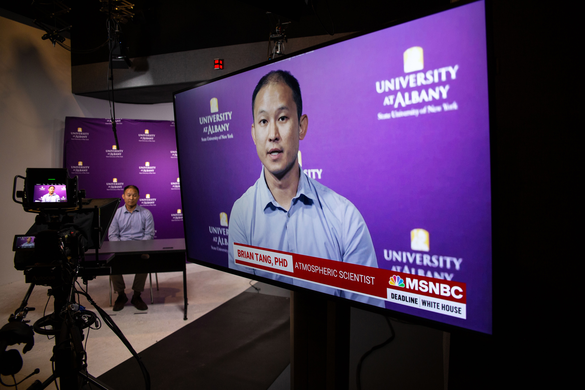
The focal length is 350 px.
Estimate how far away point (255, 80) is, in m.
1.305
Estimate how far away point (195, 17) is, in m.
3.931
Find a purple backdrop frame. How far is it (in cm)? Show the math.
Position in the image: (128, 165)
Edges: (65, 120), (181, 206)
Span in the image = sqrt((181 - 65)^2 + (206 - 120)^2) = 144 px
Physical span: about 185.8 cm
Distance from the camera = focal length * physical span / span in the image = 350 * 185.8 / 144 = 451.6 cm
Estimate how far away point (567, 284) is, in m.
1.008
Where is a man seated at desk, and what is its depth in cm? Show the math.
Position in the image: (128, 231)
Edges: (123, 308), (132, 185)
Span in the image = sqrt((132 - 123)^2 + (308 - 185)^2) = 123 px
Physical span: about 124.8 cm
Distance from the camera = focal length * physical span / span in the image = 350 * 124.8 / 123 = 355.1 cm
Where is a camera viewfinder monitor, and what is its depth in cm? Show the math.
Position in the image: (50, 189)
Edges: (24, 186), (76, 192)
Span in the image = sqrt((76 - 24)^2 + (192 - 186)^2) = 52 px
Physical span: about 23.0 cm
Distance from the camera = focal length * physical span / span in the image = 350 * 23.0 / 52 = 154.8 cm
